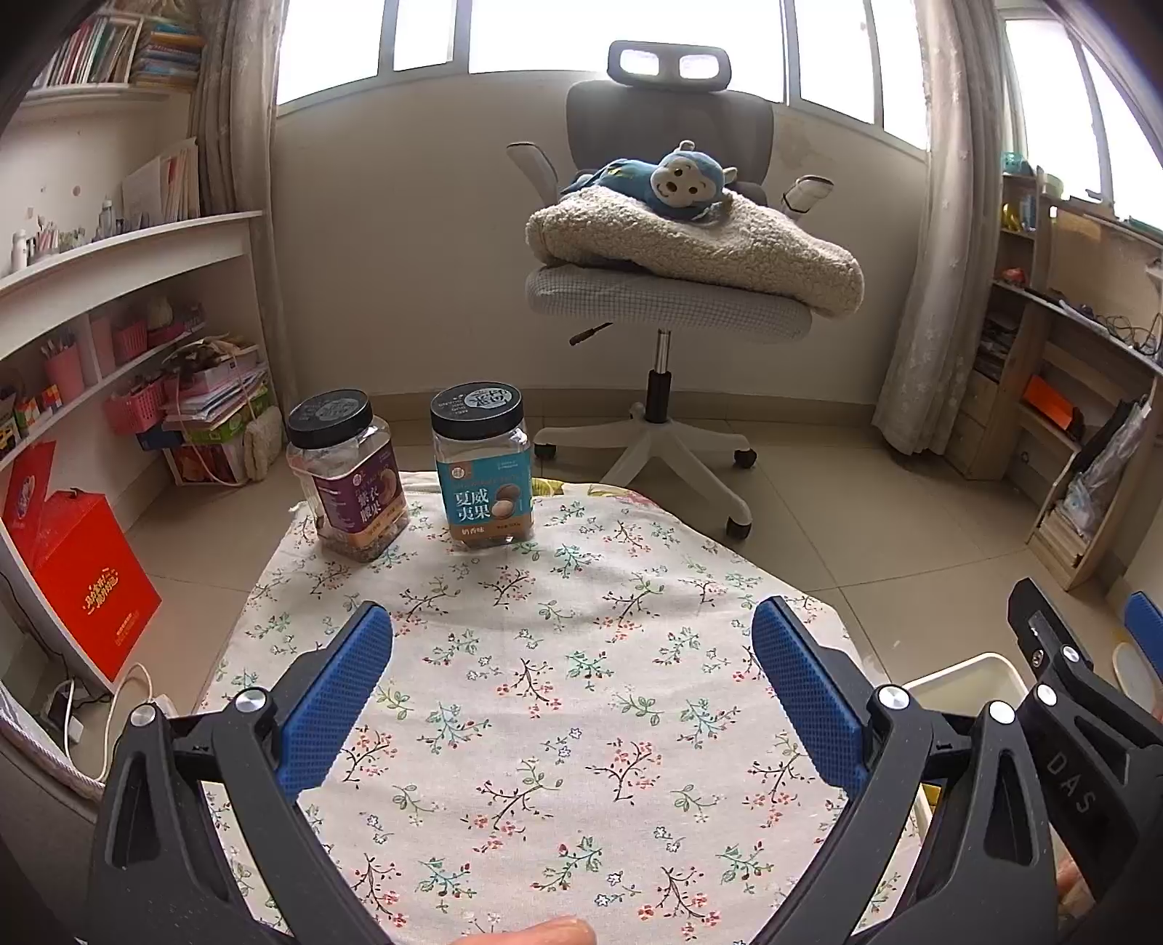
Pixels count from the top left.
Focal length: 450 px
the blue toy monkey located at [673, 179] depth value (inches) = 22.5
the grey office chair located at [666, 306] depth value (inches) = 24.3
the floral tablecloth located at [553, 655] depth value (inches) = 14.6
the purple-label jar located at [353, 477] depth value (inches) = 15.9
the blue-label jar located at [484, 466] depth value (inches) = 16.6
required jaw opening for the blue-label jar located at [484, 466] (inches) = 3.7
